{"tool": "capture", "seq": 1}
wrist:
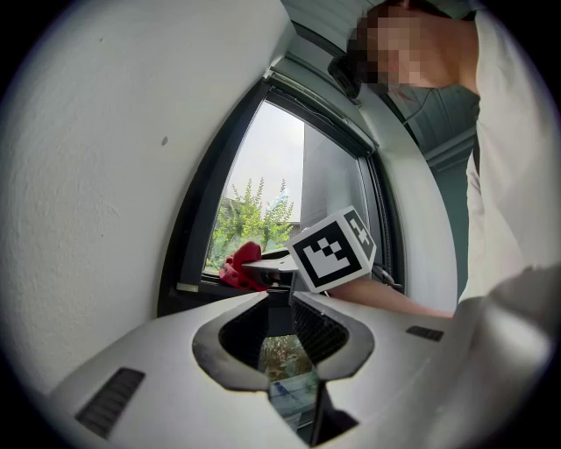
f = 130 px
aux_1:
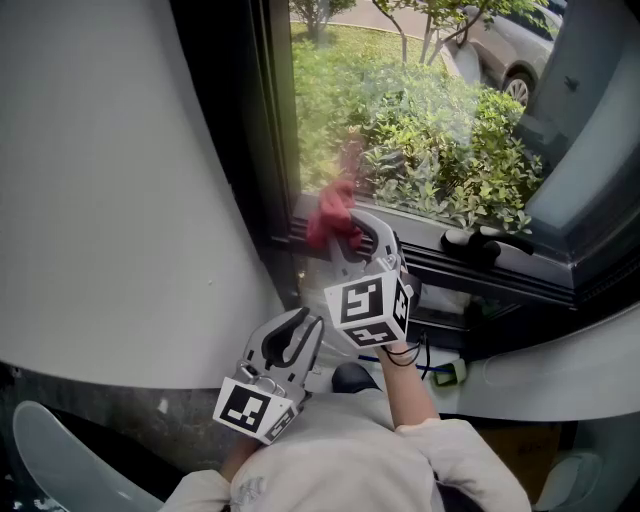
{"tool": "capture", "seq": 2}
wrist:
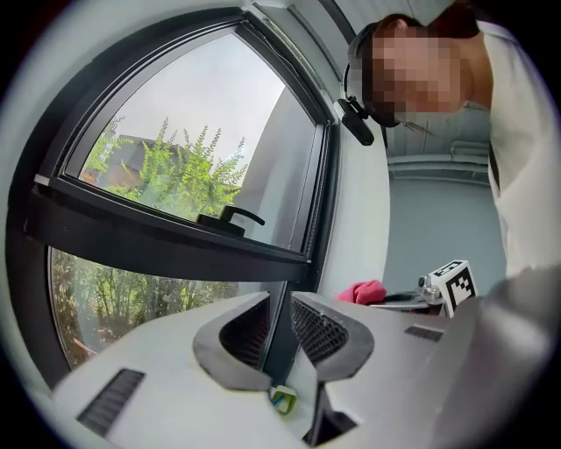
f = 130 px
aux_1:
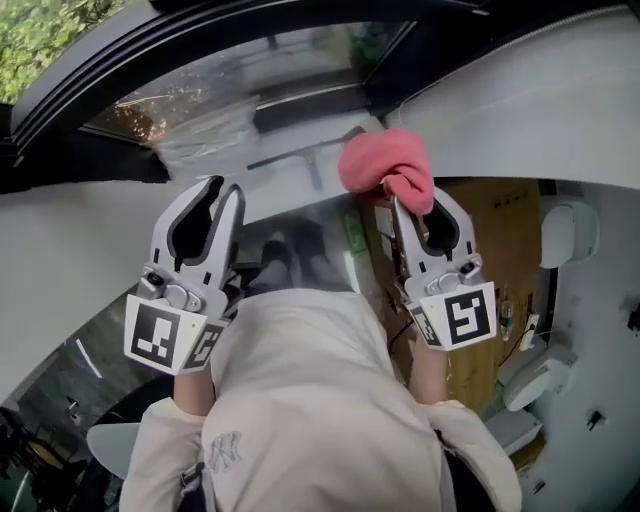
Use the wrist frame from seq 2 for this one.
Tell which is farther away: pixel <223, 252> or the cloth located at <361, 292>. Pixel <223, 252>
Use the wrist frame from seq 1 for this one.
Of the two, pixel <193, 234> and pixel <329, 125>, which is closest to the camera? Pixel <193, 234>
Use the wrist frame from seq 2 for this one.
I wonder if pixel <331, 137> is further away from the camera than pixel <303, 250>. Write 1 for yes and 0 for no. 1
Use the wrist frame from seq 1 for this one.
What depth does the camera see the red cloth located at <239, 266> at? 221 mm
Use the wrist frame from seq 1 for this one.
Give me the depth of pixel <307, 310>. 67 mm
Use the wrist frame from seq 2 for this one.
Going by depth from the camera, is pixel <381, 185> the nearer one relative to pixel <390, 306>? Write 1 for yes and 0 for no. 0
